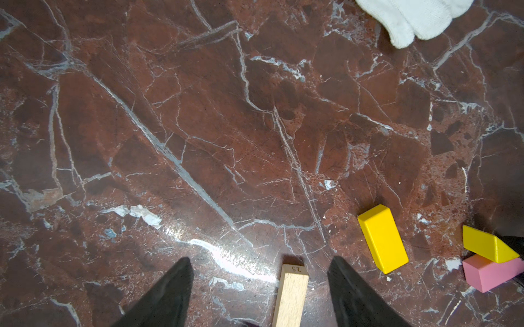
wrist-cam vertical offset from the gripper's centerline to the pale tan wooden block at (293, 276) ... 87 millimeters down.
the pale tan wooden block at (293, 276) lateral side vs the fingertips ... Right.
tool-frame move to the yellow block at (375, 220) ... 114 millimeters to the right / 43 millimeters down / 76 millimeters forward.
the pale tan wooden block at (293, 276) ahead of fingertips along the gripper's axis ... 52 millimeters.
